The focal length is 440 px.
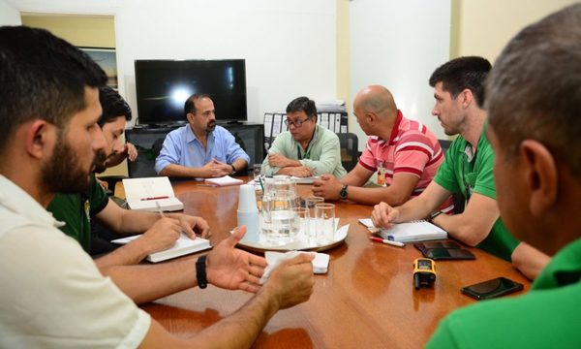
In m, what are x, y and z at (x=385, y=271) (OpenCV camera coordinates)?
(0.28, 0.28, 1.28)

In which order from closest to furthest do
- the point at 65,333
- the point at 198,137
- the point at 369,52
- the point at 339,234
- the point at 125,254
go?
the point at 65,333 → the point at 125,254 → the point at 339,234 → the point at 198,137 → the point at 369,52

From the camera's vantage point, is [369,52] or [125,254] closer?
[125,254]

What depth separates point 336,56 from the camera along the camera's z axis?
18.4 ft

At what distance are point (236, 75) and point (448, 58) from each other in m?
2.58

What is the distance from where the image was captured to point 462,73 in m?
2.01

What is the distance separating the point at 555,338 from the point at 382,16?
14.1 ft

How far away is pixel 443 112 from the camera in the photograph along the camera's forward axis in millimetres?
2076

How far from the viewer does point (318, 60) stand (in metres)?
5.56

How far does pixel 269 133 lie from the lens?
206 inches

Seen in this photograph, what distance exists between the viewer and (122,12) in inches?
192

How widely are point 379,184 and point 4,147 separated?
2312 millimetres

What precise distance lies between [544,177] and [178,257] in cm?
117

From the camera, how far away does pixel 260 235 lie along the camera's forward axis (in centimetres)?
155

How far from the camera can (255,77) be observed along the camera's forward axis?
5348 mm

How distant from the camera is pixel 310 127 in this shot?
3641 mm

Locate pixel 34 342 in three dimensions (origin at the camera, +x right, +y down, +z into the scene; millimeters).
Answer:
(-395, 259, 683)

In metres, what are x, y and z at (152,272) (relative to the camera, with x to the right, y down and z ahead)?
(-0.36, 0.26, 1.16)

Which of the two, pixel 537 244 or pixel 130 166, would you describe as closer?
pixel 537 244

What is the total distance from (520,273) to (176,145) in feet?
9.60

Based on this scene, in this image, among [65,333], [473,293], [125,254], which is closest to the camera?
[65,333]

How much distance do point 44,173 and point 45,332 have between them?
0.30m

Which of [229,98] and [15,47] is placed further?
[229,98]
